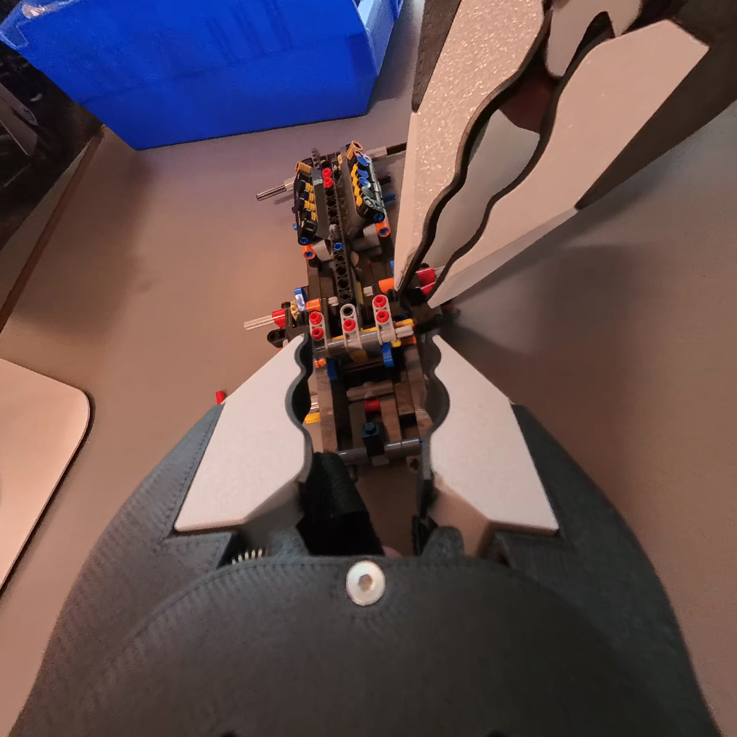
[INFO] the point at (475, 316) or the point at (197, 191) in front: point at (475, 316)
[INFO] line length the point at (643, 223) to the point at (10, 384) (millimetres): 448
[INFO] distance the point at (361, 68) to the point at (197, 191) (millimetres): 167
